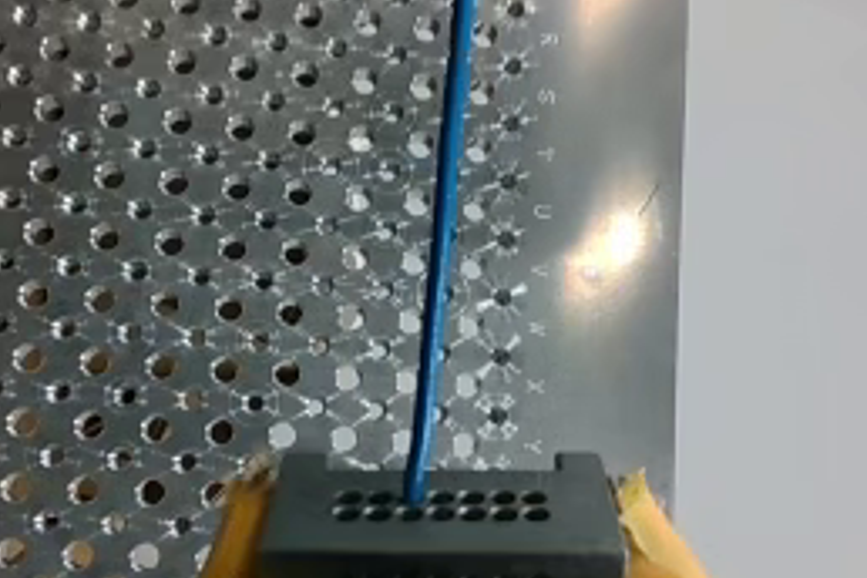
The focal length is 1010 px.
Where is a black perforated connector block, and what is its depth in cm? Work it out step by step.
Location: (502, 552)
Edge pixels: (263, 537), (620, 537)
Apparent size = 620 − 263 = 357 px
True size ≈ 3.8 cm
Depth = focal length × true size / apparent size = 1010 × 3.8 / 357 = 10.8 cm
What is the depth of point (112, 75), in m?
0.329
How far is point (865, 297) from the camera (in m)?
0.365
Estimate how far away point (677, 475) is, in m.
0.352
